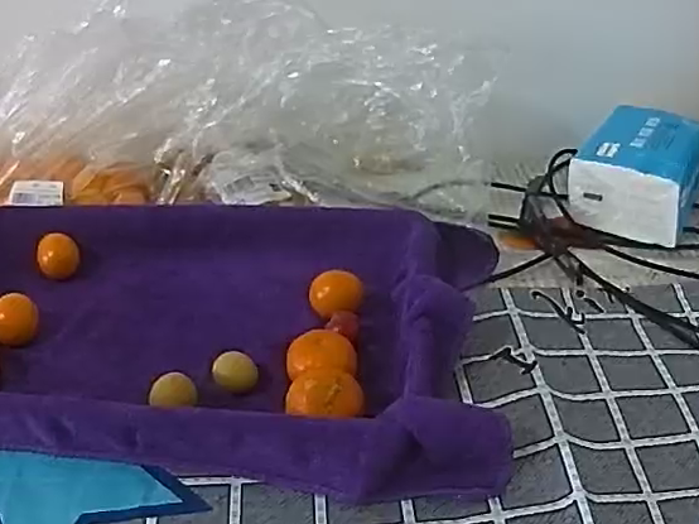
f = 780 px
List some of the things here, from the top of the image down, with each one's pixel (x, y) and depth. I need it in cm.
orange tangerine: [58, 255], 51.9 cm
orange tangerine: [332, 291], 47.8 cm
orange tangerine: [318, 349], 42.6 cm
orange tangerine: [326, 393], 39.2 cm

